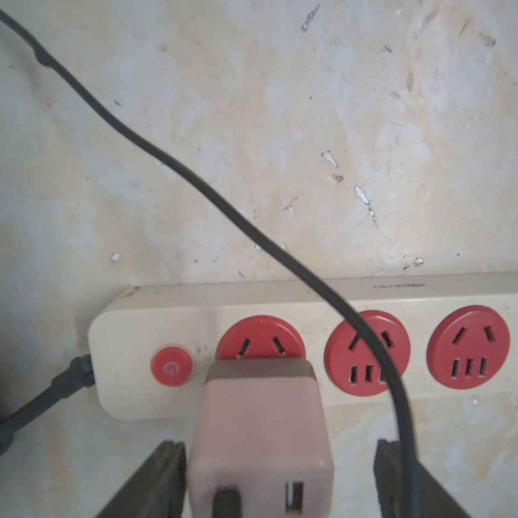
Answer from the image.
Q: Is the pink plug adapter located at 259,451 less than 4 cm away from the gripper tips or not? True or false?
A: True.
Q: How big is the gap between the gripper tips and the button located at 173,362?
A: About 4.9 cm.
